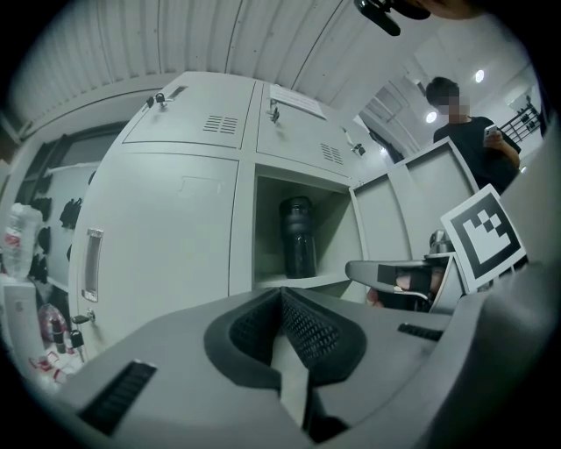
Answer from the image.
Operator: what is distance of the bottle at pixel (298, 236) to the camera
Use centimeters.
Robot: 30.1 centimeters.
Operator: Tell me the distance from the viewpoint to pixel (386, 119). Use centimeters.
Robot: 286.9 centimeters.
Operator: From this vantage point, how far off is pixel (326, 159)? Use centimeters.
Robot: 32.1 centimeters.
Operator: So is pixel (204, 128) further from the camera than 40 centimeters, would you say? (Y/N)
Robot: N.
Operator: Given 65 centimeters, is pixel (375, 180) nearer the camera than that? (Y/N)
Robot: Y.
